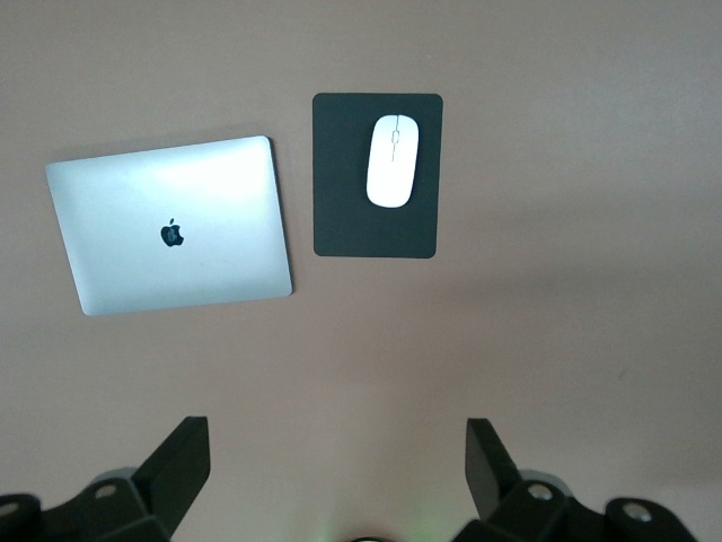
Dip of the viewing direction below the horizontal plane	78°
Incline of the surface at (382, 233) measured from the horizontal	0°
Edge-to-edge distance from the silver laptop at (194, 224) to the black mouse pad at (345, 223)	1.5 inches
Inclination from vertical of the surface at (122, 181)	88°
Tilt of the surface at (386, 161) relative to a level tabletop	4°
